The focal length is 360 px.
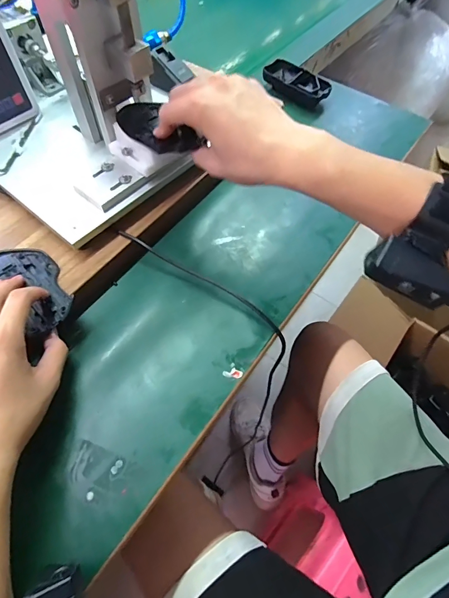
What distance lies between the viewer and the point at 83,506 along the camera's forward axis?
0.29 m

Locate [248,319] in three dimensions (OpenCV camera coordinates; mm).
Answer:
(25, 22, 380)

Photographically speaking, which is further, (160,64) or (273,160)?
(160,64)

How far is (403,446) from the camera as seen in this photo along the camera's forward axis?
1.510ft

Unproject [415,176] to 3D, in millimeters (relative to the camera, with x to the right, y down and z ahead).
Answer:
(149, -95, 280)

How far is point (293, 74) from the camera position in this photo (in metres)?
0.58

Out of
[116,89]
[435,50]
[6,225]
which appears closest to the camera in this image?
[116,89]

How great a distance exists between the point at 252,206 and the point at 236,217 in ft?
0.09

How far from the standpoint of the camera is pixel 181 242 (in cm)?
42.0

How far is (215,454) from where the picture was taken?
3.360 feet

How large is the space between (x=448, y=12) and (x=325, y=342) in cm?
162.8

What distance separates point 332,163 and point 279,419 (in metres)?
0.55

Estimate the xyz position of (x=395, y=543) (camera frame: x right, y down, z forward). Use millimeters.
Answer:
(196, 281, 412)

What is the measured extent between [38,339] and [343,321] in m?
0.80

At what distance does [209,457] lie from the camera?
1.02 meters

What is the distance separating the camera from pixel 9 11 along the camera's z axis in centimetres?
46.0

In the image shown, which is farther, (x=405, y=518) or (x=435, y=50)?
(x=435, y=50)

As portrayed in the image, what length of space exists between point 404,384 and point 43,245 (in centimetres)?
89.6

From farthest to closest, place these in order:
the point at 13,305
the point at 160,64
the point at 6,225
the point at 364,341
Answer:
the point at 364,341 → the point at 160,64 → the point at 6,225 → the point at 13,305

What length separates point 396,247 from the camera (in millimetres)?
276

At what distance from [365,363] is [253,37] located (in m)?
1.31

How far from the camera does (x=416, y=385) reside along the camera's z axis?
928mm
